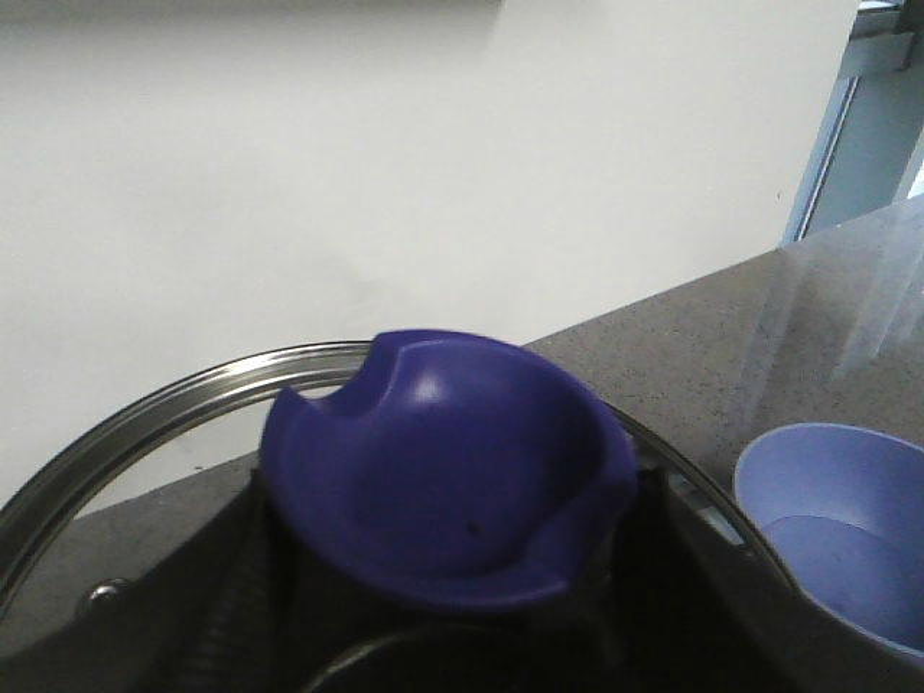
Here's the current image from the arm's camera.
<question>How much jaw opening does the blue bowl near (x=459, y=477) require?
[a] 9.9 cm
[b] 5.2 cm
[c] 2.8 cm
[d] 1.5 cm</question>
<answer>[b] 5.2 cm</answer>
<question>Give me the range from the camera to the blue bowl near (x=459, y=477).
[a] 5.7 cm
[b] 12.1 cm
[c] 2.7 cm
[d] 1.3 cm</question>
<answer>[b] 12.1 cm</answer>
